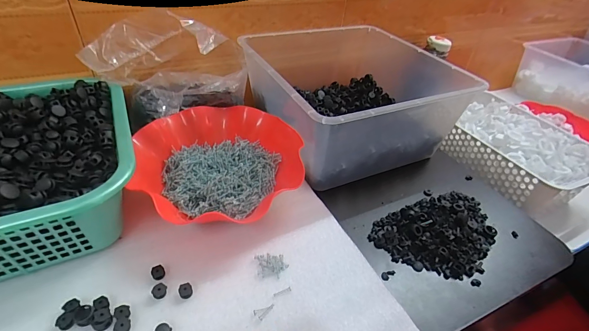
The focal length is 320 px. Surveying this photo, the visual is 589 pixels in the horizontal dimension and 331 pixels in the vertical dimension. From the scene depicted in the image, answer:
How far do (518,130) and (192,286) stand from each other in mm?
626

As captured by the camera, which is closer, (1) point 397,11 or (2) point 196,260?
(2) point 196,260

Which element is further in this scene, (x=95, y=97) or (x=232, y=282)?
(x=95, y=97)

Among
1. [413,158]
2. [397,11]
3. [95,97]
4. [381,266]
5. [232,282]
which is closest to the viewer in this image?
[232,282]

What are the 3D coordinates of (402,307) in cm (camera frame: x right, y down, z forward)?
(11.0, 14.4, 32.5)

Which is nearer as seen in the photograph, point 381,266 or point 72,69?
point 381,266

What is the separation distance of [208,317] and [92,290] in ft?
0.400

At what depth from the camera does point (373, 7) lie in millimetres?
639

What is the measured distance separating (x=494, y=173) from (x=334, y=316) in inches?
17.25

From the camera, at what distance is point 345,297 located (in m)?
0.334

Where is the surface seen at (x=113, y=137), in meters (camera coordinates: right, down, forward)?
(-0.210, -0.032, 0.371)

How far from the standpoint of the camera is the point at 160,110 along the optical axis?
428 millimetres

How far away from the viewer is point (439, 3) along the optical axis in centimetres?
69.9

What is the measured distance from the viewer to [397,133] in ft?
1.508

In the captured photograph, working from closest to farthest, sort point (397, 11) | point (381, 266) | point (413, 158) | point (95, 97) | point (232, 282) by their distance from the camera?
point (232, 282) → point (381, 266) → point (95, 97) → point (413, 158) → point (397, 11)

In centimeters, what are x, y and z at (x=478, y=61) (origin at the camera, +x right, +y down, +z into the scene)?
(52.9, -29.9, 92.0)

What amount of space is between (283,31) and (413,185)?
0.355 metres

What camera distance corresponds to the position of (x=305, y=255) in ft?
1.224

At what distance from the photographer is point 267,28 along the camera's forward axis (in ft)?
1.851

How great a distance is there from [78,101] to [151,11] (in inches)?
6.49

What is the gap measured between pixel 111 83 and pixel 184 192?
205mm

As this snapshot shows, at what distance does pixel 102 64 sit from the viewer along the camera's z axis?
1.490 feet

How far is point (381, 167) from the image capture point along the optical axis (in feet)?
1.614
